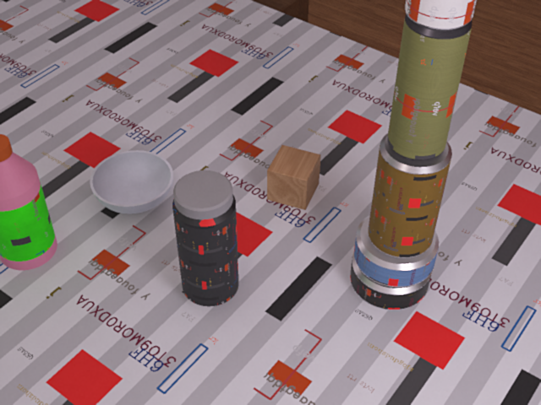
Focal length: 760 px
1. Measure how far the cube located at (293,176) and the jar located at (206,237) are from each other.
(a) 98 mm
(b) 188 mm
(c) 51 mm
b
2. Depth reading at the jar located at (206,237)?
(a) 724 mm
(b) 362 mm
a
3. If I'm looking through this camera, how far away is the can located at (407,201)?
(a) 703 mm
(b) 322 mm
(c) 1536 mm
a
4. Is the gap between the camera and pixel (440,361) smaller than 2000 mm?
(a) Yes
(b) No
a
5. From this vantage point, how far off is the cube located at (293,176)?
(a) 879 mm
(b) 1293 mm
a
6. how far is the can located at (407,201) from pixel (238,234) in real life
(a) 244 mm
(b) 405 mm
(c) 673 mm
(d) 1118 mm
a
7. the camera and pixel (378,217) less than 590 mm apart?
(a) Yes
(b) No
b
